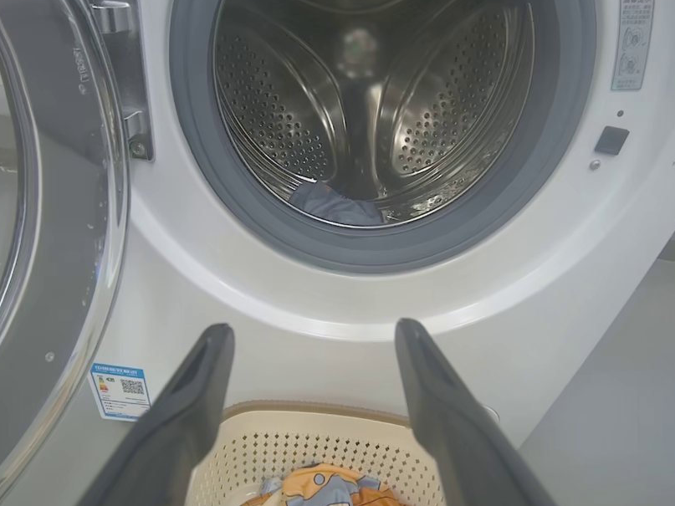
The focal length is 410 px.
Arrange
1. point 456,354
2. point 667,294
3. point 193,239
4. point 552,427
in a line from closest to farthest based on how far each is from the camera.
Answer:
point 193,239
point 456,354
point 552,427
point 667,294

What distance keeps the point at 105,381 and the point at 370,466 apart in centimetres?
33.2

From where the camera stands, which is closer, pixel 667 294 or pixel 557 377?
pixel 557 377

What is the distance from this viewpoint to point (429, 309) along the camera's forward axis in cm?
43.9

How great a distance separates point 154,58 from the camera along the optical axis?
300 mm

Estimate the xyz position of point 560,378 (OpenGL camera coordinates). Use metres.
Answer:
(0.257, -0.145, -0.477)

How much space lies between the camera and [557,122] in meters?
0.332

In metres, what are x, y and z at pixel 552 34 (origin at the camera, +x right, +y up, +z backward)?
(0.157, 0.160, -0.305)

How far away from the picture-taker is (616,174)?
1.165ft

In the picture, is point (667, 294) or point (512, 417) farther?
point (667, 294)

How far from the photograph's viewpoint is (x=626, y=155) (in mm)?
347

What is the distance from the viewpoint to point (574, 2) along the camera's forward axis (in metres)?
0.286

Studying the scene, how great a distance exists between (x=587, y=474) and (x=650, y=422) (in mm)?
202

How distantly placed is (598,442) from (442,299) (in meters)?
0.438

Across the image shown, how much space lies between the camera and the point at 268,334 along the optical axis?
17.09 inches

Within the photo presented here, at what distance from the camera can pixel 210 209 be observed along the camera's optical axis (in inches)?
14.62

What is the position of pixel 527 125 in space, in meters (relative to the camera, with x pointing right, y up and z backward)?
(0.160, 0.108, -0.353)

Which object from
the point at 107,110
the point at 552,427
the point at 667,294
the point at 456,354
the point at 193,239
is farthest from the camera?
the point at 667,294

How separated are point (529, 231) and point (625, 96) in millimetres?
130

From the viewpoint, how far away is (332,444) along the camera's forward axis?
480 millimetres

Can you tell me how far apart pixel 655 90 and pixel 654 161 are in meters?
0.056

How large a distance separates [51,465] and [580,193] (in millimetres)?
646
